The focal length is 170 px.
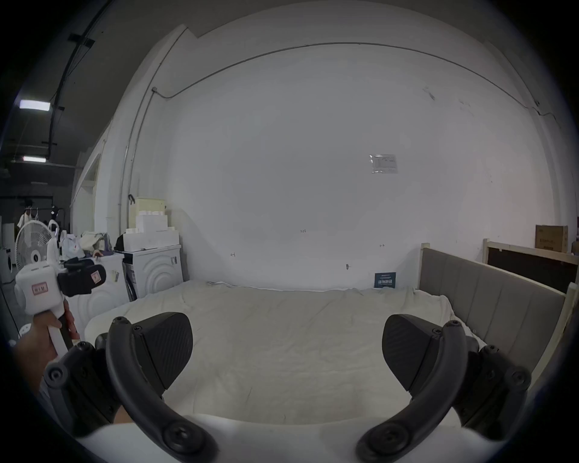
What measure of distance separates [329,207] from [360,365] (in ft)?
3.427

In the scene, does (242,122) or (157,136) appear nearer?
(242,122)

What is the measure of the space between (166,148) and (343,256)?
97.65 inches

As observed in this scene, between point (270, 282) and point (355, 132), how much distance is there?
1.436 m

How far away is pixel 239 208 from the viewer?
1.449 m

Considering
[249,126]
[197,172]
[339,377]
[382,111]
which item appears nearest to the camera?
[339,377]

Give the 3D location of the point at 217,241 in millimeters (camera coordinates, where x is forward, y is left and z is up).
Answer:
(1515, 674, -95)

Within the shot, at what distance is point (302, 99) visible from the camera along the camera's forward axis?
4.185 feet

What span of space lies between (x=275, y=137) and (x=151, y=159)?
194.1 cm

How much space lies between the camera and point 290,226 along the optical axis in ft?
4.396

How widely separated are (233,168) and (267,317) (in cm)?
127.3

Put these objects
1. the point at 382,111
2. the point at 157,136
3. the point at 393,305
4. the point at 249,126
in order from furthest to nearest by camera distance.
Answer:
the point at 157,136 > the point at 249,126 > the point at 382,111 > the point at 393,305

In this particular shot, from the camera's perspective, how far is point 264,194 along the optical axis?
1.387 metres

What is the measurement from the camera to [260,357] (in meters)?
0.530

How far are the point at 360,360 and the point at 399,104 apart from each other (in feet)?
6.145

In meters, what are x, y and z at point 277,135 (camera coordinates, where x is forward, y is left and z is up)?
(1.346, 0.103, 0.844)

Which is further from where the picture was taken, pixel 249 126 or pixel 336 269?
pixel 249 126

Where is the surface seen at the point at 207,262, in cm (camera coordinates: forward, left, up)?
(155.5, 80.9, -30.3)

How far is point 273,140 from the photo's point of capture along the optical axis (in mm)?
1359

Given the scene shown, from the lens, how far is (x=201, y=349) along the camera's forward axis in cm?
53.9

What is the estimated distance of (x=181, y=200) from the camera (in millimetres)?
1636

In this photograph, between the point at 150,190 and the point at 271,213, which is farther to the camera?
the point at 150,190

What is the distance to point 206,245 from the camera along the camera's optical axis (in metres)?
1.552
